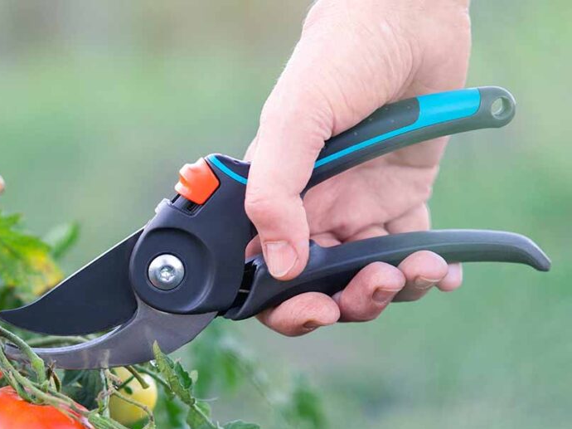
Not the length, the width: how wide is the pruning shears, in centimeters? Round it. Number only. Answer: 6
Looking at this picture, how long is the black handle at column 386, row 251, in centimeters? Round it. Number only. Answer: 13
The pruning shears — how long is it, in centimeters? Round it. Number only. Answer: 22
